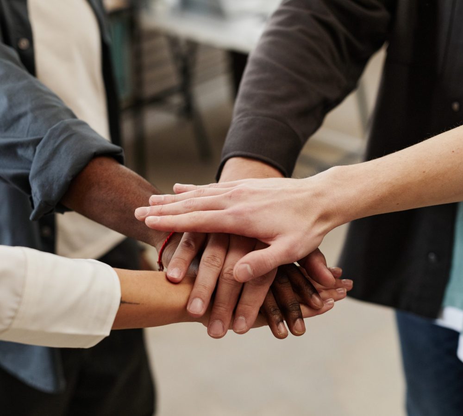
The estimated depth of the red string bracelet from the camera is 83 cm.
